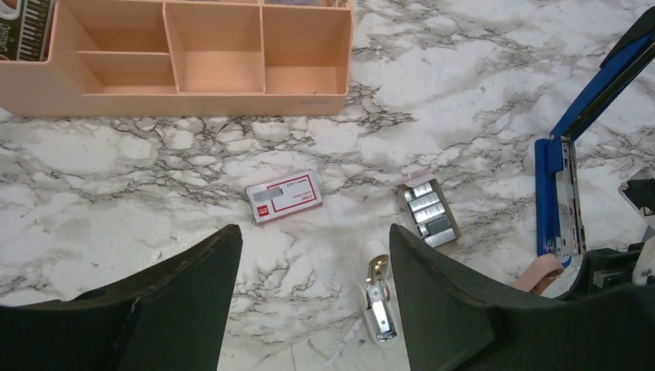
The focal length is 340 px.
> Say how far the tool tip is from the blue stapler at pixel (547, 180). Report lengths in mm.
346 mm.
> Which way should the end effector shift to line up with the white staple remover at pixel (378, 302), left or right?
Right.
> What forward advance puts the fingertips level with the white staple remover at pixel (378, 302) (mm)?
37 mm.
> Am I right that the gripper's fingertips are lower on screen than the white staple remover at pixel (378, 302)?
No.
